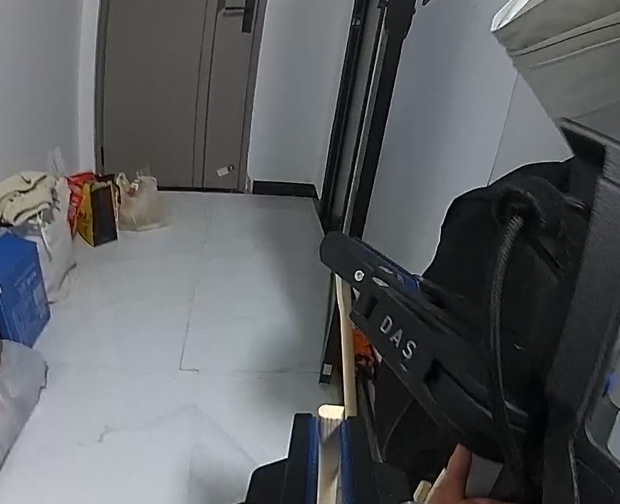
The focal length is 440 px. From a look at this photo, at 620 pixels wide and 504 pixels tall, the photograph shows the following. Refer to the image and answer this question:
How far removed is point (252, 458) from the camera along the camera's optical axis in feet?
2.91

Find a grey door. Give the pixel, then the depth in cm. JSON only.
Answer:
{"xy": [185, 16], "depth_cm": 194.3}

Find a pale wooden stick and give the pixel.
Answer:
(347, 357)

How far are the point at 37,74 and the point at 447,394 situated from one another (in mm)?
1964

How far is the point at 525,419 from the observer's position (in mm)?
104

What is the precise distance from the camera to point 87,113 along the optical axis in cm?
202.8

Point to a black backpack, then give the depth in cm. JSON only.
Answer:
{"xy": [462, 247], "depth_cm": 46.5}

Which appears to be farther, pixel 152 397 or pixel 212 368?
pixel 212 368

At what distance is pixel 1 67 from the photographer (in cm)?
115.9

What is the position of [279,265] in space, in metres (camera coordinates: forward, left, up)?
(1.706, 0.120, -0.052)

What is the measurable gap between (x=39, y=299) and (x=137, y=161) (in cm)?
131.4

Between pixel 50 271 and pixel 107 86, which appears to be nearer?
pixel 50 271

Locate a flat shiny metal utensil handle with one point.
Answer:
[328, 500]

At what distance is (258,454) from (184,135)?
1813 mm

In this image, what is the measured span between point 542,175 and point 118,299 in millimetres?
1308

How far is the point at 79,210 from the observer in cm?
159.6

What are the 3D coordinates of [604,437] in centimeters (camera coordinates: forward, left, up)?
(9.5, -8.3, -4.9)

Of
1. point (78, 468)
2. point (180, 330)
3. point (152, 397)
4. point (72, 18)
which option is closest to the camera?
point (78, 468)

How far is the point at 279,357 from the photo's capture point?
3.977 ft

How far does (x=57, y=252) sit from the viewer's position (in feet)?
4.15

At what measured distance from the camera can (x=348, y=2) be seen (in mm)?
1981
